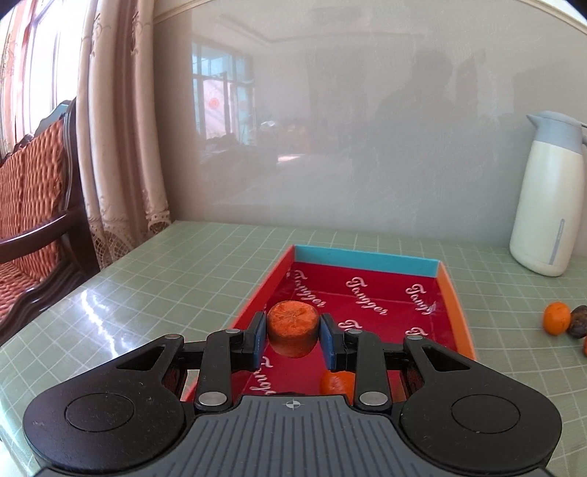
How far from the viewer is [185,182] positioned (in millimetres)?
600

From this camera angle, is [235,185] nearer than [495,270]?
No

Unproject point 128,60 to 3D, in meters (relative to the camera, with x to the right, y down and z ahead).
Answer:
(-0.371, -0.436, 0.417)

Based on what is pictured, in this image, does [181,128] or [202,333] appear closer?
[202,333]

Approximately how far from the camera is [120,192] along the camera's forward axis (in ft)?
1.675

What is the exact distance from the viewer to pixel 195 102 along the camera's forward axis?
0.509m

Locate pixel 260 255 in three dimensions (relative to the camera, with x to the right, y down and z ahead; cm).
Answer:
(-4.9, 0.2, 41.4)

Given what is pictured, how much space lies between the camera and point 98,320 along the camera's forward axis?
0.264m

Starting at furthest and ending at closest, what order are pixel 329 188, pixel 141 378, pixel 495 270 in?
1. pixel 329 188
2. pixel 495 270
3. pixel 141 378

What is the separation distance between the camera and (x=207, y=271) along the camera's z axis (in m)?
0.373

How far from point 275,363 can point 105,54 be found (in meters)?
0.669

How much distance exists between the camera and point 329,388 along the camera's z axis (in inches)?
6.52

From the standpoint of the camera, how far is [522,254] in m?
0.338

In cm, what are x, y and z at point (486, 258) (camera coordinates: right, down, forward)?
(32.6, 0.7, 37.9)

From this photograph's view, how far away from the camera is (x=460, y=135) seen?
38.8 cm

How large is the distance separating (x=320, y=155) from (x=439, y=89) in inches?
10.28

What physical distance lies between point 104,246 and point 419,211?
2.257ft

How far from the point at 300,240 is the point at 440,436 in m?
0.421

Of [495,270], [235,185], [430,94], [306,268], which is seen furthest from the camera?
[235,185]

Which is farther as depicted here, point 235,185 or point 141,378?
point 235,185

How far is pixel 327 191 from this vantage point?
1.683ft

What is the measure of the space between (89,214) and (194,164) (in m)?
0.279

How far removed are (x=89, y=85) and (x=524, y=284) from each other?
89.4 centimetres
